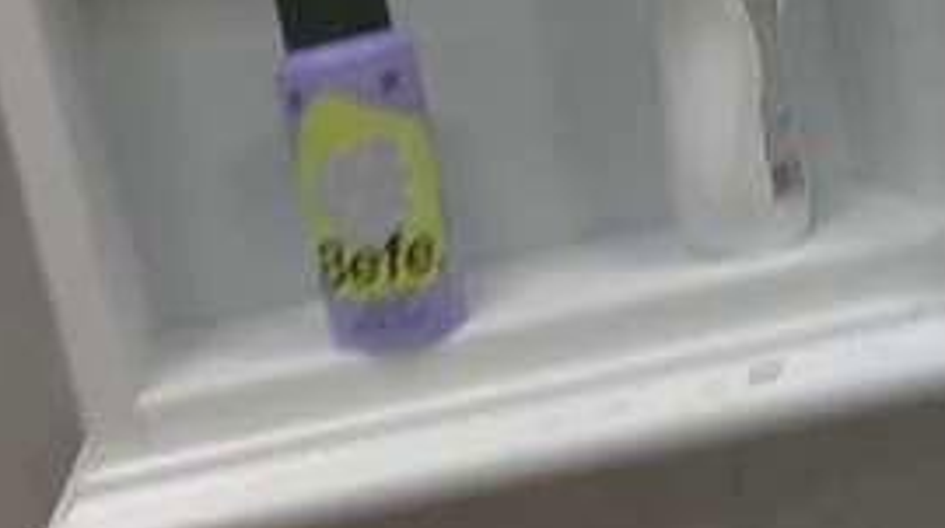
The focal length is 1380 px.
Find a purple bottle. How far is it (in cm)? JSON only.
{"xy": [369, 183], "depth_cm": 41.1}
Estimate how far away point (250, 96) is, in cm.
50.1
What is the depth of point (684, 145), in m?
0.434
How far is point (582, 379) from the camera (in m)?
0.418
